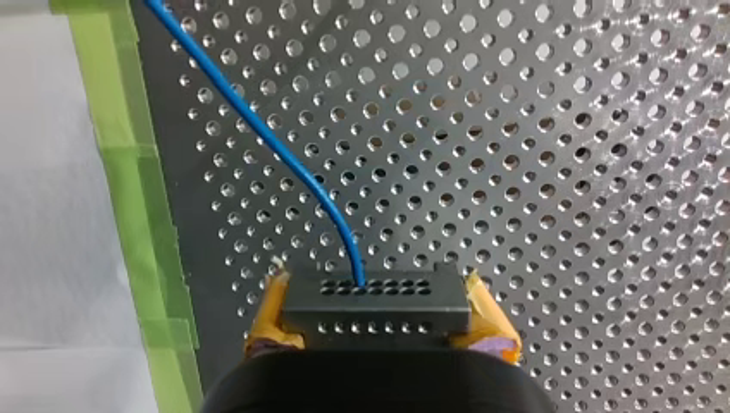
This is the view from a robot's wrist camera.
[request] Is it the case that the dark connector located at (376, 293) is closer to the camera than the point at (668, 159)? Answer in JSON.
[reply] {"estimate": true}
